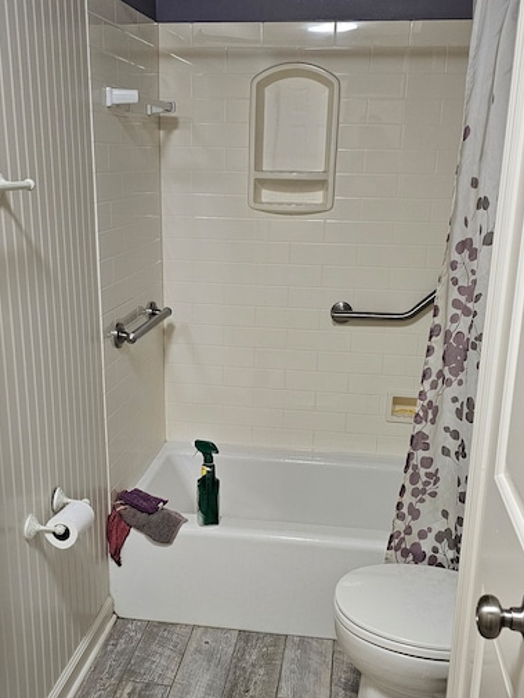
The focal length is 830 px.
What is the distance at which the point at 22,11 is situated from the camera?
1900 mm

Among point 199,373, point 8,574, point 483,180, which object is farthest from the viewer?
point 199,373

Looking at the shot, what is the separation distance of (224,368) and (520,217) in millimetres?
2131

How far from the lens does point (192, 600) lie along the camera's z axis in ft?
8.83

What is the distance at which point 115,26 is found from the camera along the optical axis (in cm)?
259

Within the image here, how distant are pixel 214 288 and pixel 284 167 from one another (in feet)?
1.72

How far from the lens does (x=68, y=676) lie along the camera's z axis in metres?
2.28

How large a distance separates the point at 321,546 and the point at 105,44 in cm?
166

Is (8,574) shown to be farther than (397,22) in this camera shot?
No

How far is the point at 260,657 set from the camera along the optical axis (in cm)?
254

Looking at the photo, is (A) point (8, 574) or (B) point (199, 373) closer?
(A) point (8, 574)

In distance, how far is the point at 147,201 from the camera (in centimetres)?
303

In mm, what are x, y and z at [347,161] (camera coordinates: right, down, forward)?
(311, -682, 3088)

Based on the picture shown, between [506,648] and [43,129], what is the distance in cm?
157

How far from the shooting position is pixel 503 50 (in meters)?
2.18

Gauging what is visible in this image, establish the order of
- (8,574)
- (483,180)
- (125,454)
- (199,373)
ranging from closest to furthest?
(8,574) < (483,180) < (125,454) < (199,373)

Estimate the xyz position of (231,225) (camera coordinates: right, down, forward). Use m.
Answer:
(-0.12, -0.47, 3.21)

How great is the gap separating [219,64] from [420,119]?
0.76 metres

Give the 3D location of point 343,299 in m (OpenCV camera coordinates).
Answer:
(0.31, -0.19, 3.20)

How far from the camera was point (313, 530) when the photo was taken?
2.75 meters

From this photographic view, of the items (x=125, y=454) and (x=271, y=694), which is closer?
(x=271, y=694)

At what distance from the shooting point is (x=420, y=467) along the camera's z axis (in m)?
2.50

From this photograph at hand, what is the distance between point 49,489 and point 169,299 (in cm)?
134
